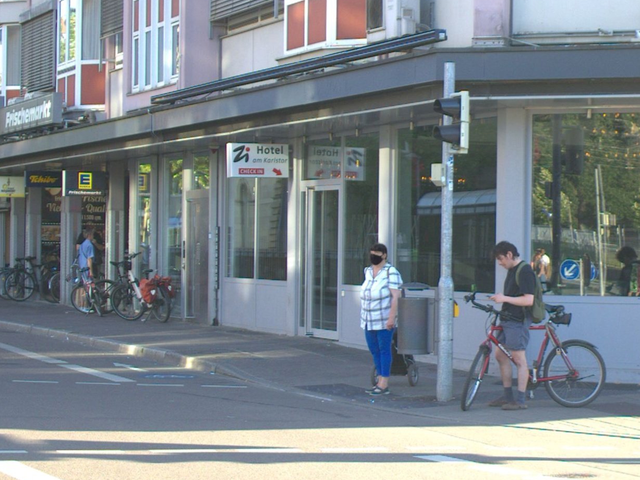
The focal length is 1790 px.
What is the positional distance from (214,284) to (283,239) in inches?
76.9

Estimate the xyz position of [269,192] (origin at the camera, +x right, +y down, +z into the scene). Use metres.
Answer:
(-0.79, -0.74, 28.18)

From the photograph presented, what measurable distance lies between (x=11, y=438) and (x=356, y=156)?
12026 mm

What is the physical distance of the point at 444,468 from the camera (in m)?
12.5

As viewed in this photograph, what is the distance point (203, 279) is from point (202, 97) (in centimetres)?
361

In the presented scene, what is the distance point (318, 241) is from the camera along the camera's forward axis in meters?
26.4

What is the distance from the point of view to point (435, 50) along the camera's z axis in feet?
74.3

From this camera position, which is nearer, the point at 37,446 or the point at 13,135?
the point at 37,446

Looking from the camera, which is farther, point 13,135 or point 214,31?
point 13,135

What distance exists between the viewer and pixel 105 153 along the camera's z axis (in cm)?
3511

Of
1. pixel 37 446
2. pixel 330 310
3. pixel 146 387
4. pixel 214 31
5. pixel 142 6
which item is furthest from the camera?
pixel 142 6

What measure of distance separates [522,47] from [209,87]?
9.08 m

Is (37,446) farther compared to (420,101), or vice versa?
(420,101)

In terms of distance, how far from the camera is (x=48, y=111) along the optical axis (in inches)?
1458

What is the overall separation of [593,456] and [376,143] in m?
13.7

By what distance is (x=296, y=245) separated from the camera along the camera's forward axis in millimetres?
30011

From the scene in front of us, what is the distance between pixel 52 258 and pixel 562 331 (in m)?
26.3

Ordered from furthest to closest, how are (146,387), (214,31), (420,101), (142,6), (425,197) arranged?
1. (142,6)
2. (214,31)
3. (425,197)
4. (420,101)
5. (146,387)

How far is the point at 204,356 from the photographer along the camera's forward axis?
2327 cm

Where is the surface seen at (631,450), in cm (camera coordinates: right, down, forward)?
(250, 168, 1425)

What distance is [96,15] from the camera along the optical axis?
1441 inches

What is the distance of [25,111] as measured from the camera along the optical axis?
3907 cm

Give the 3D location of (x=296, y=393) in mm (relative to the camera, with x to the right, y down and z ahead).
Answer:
(-251, 1620, 19021)
